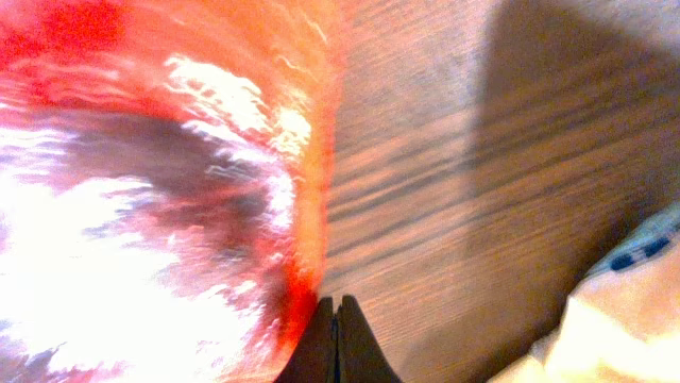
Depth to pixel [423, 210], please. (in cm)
~10.3 cm.
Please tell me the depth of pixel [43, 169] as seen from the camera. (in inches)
~3.2 in.
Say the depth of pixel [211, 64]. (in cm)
~7.8 cm.
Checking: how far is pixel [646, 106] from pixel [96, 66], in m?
~0.142 m.
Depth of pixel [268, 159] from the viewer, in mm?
~90 mm.
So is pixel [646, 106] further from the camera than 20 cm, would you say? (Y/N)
N.
